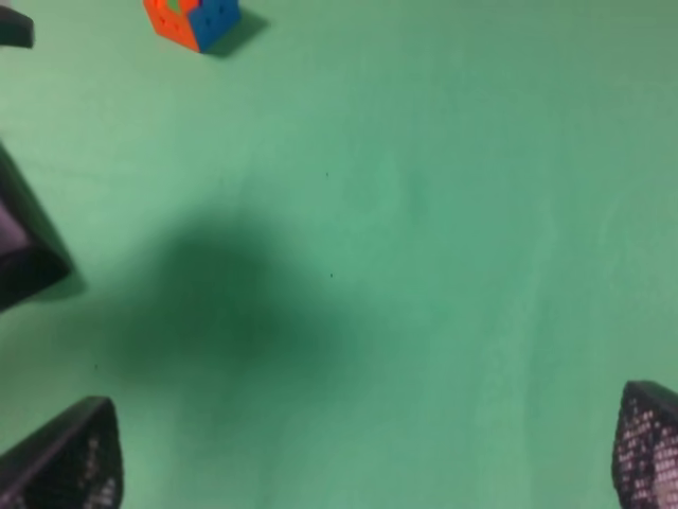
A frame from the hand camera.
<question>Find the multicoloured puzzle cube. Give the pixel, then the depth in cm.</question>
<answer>[194, 20], 53.6 centimetres</answer>
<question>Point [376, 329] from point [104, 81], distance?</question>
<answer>33.0 centimetres</answer>
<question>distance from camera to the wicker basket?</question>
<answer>not visible</answer>
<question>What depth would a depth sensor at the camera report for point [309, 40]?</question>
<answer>55.0 centimetres</answer>
